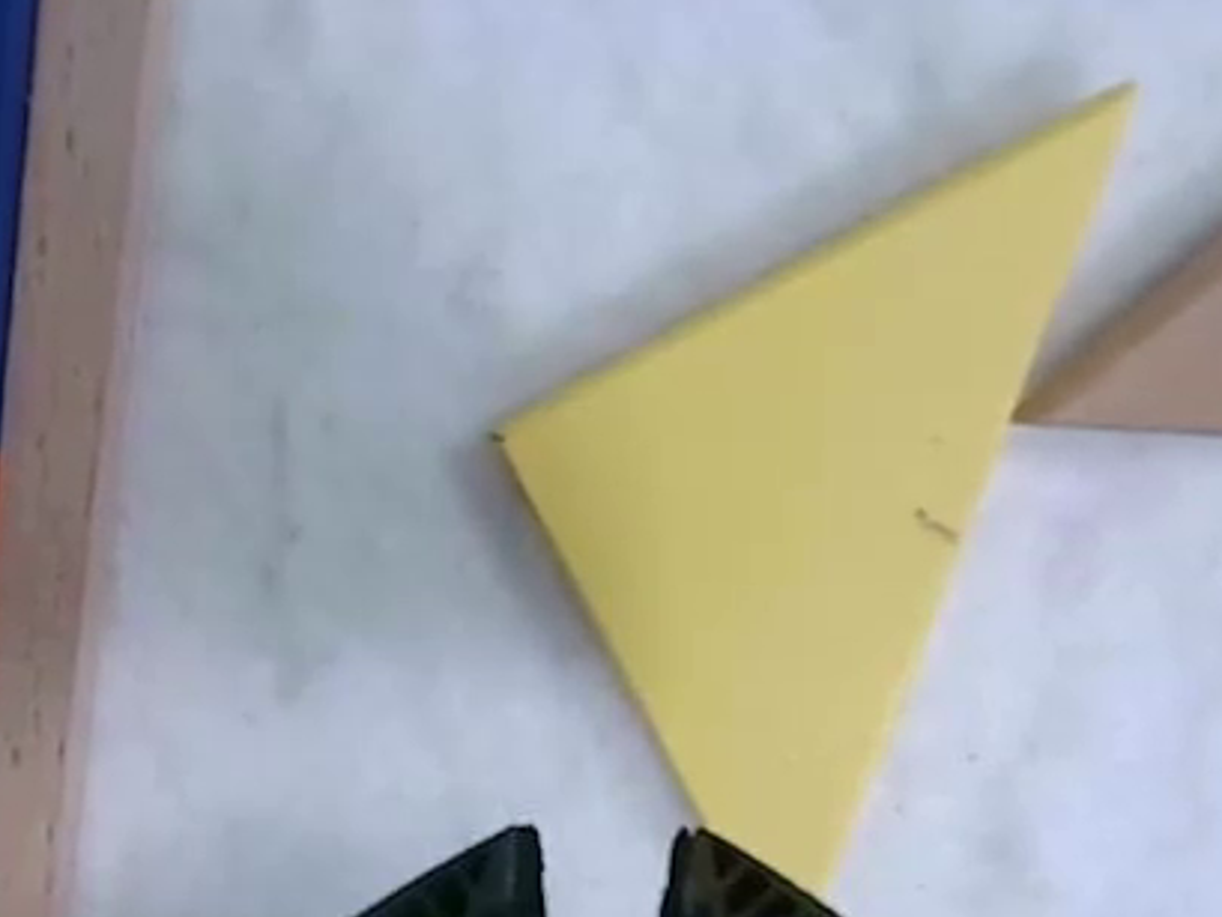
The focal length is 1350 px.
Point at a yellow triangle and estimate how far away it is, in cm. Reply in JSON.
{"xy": [757, 488], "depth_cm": 13.4}
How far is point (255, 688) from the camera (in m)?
0.148
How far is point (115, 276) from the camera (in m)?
0.135
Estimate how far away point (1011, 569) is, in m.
0.141
